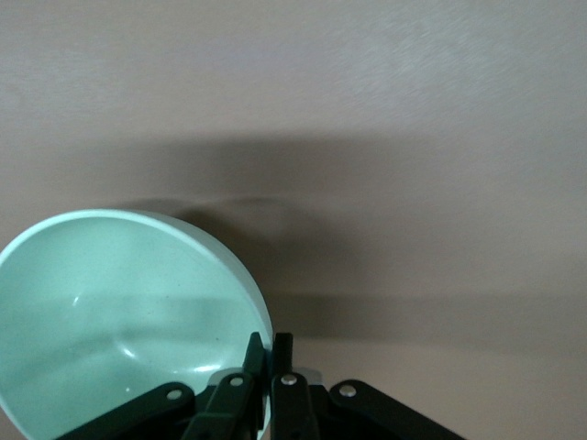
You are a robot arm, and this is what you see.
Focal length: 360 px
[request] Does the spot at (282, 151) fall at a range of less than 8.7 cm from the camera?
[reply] No
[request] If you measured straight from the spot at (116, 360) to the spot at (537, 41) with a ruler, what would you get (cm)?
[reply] Somewhere around 24.9 cm.
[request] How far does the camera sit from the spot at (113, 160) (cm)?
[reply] Roughly 18.4 cm.
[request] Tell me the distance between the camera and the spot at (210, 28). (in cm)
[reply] The depth is 15.9 cm.
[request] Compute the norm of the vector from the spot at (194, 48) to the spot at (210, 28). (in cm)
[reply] I'd say 1.1 cm.
